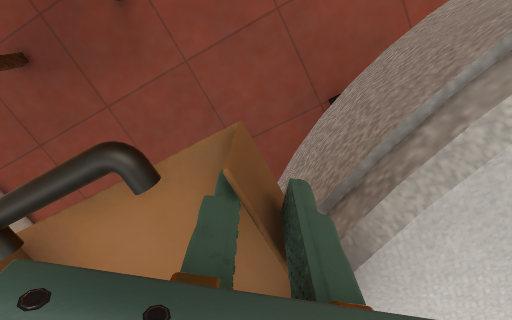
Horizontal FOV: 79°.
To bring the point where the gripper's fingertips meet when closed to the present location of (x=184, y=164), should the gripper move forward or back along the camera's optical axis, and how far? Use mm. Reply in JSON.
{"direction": "forward", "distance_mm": 25}

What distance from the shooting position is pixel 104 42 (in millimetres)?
902

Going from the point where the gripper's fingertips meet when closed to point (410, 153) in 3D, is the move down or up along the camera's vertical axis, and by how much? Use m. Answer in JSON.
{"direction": "up", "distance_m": 0.020}

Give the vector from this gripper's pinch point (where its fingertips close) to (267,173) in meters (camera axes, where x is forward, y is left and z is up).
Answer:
(0.016, -0.003, 0.008)

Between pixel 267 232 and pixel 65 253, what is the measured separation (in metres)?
0.162

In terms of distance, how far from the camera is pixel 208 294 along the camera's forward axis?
0.199ft

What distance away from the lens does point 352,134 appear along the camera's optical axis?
29.5 centimetres

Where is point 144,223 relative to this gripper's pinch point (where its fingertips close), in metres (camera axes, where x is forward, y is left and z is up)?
(0.044, 0.074, -0.025)

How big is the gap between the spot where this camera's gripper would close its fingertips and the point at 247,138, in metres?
0.029

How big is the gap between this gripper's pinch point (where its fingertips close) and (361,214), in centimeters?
10.0

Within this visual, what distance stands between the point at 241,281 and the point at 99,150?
133 mm

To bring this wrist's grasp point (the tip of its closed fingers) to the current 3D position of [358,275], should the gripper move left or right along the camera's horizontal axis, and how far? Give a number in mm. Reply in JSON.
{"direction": "right", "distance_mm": 69}

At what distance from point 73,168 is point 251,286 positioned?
13.9 cm

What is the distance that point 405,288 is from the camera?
0.719 feet

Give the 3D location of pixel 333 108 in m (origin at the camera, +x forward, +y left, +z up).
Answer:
(0.443, -0.111, 0.074)

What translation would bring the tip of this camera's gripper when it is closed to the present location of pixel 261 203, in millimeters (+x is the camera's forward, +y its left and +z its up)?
(-18, 1, -4)

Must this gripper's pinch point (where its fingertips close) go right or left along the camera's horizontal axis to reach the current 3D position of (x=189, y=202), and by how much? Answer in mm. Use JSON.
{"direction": "left", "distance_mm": 43}

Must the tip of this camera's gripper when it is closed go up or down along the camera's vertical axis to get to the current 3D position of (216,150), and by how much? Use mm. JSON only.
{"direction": "up", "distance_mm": 21}

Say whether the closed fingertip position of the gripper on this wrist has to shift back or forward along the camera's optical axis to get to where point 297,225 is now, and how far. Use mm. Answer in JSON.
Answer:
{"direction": "back", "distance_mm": 35}

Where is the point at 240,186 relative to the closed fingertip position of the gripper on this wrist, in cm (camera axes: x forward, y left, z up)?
(-3.4, 0.9, 0.5)
